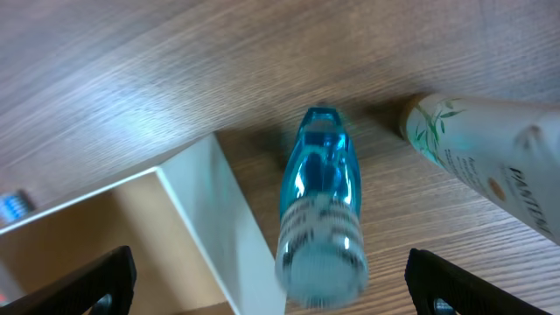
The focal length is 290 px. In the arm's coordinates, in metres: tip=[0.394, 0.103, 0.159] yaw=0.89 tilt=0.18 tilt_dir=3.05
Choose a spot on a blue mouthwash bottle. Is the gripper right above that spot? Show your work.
Blue mouthwash bottle: pixel (321, 262)
Spot straight below the gripper: (276, 260)
Gap right in the image ~ 0.015 m
Gap up in the image ~ 0.001 m
Image right, in the arm's axes = (cos(yaw), sin(yaw)) = (cos(0.89), sin(0.89)) = (0.629, 0.777)
Image up, in the arm's axes = (-sin(yaw), cos(yaw)) = (-0.777, 0.629)
Move = gap right * image right + gap up * image up = 0.015 * (0.629, 0.777) + 0.001 * (-0.777, 0.629) = (0.009, 0.012) m
Goal = tip + move = (0.394, 0.103) + (0.009, 0.012) = (0.403, 0.115) m
Length of the move = sqrt(0.009**2 + 0.012**2) = 0.015 m
Lined up (within 0.02 m)? 0.015 < 0.02, so yes
